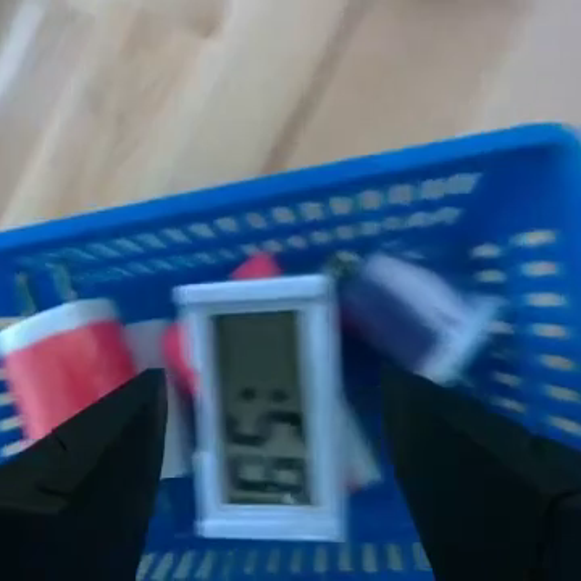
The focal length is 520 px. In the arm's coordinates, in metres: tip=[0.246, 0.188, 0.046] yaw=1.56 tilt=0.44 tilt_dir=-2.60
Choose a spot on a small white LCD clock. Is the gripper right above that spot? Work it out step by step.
Small white LCD clock: at (259, 402)
Spot straight below the gripper: (286, 380)
Offset right in the picture: about -0.007 m
Offset up in the picture: about -0.005 m
Picture right, in the arm's axes = (cos(yaw), sin(yaw)) = (cos(1.56), sin(1.56)) = (0.011, 1.000)
Picture up, in the arm's axes = (-sin(yaw), cos(yaw)) = (-1.000, 0.011)
Move = offset right * picture right + offset up * picture up = -0.007 * (0.011, 1.000) + (-0.005) * (-1.000, 0.011) = (0.005, -0.007) m
New position = tip + move = (0.246, 0.188) + (0.005, -0.007) = (0.251, 0.181) m
Distance to move = sqrt(0.005^2 + (-0.007)^2) = 0.009 m
Lined up (within 0.02 m)? 0.009 < 0.02, so yes
